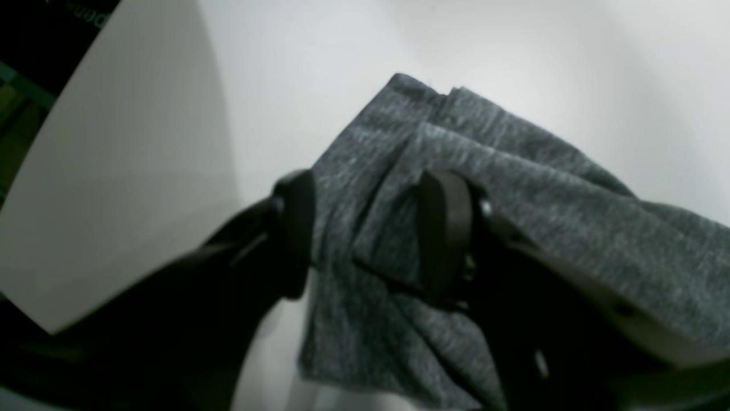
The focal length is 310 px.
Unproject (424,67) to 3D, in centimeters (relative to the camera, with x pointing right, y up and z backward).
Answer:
(2.7, 7.2, -15.8)

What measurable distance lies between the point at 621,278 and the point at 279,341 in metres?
0.16

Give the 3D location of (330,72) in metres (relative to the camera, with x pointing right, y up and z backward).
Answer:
(-0.021, 0.070, -0.158)

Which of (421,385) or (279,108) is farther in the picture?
(279,108)

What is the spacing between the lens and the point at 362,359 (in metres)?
0.13

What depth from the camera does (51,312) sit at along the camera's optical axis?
14.3cm

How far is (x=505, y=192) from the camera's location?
138 mm

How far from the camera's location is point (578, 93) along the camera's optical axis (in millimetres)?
154

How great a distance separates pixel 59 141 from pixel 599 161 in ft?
0.88

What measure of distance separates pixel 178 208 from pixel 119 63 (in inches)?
3.38

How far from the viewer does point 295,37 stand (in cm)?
16.1

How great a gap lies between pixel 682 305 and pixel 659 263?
2.0 centimetres

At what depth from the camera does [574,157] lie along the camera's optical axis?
14.5 cm

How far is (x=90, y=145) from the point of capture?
15.4cm

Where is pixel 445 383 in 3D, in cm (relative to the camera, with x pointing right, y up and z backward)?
(3.0, -7.1, -12.5)

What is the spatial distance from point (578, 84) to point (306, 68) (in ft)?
0.45

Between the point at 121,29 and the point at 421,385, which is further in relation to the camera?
the point at 121,29

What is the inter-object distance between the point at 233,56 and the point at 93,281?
0.425ft

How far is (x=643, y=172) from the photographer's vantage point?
0.486ft

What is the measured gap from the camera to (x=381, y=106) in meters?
0.15
